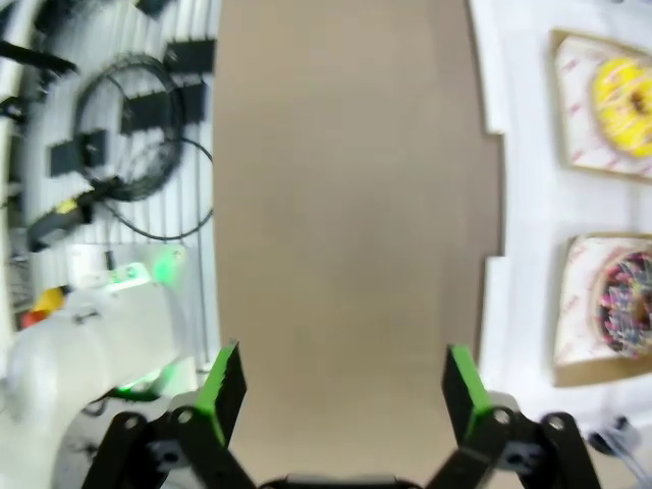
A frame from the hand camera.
quick q: the sprinkled donut at pixel <623, 305> under 40 cm from the cam? Answer yes or no.
Answer: Yes.
As seen in the photo, which lies farther from the camera: point <285, 63> or point <91, 79>?
Answer: Point <91, 79>.
how far between point <49, 428> and point <285, 63>
Answer: 40.8 cm.
Can you estimate how far point <354, 308> is from the sprinkled donut at pixel <623, 305>?
Answer: 24.1 cm.
Find the distance between point <395, 343> and the camera.
Answer: 31.6 cm.
Can you tell how far point <49, 428> is from the camera?
Answer: 24.7 cm.
